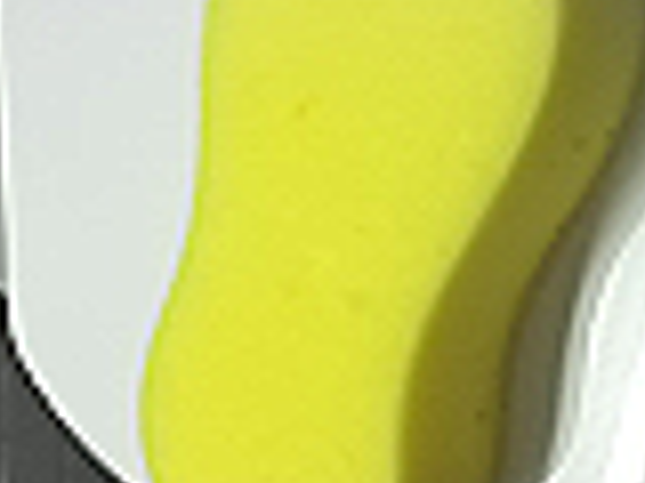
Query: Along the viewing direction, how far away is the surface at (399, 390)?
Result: The z-distance from the camera to the surface at (399, 390) is 18.1 centimetres.
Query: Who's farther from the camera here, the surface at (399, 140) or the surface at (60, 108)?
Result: From the camera's viewpoint, the farther of the surface at (399, 140) and the surface at (60, 108) is the surface at (60, 108).
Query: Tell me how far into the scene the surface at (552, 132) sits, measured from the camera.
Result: The range from the camera to the surface at (552, 132) is 16.7 centimetres.
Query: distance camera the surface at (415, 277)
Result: The range from the camera to the surface at (415, 277) is 17.6 centimetres.
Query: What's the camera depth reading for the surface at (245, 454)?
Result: Along the camera's viewing axis, the surface at (245, 454) is 22.0 centimetres out.
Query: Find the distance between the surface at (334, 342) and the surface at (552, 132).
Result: From the surface at (334, 342) to the surface at (552, 132) it is 7.8 centimetres.
